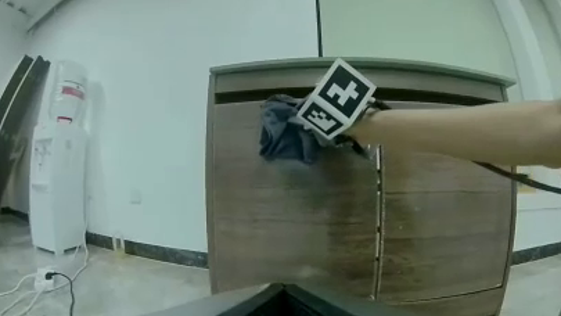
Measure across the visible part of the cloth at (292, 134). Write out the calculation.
Physical size ≈ 12.8 cm
Endpoints: (291, 160), (294, 99)
Size in pixels = √((294 − 291)² + (160 − 99)²) = 61 px
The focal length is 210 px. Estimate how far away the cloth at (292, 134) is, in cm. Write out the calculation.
Distance = focal length × physical size ÷ size in pixels = 210 × 12.8 ÷ 61 = 44.1 cm
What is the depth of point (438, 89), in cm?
38.3
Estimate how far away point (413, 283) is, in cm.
39.0
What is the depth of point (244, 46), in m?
1.021
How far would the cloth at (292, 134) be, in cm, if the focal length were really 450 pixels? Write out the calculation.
Distance = focal length × physical size ÷ size in pixels = 450 × 12.8 ÷ 61 = 94.4 cm
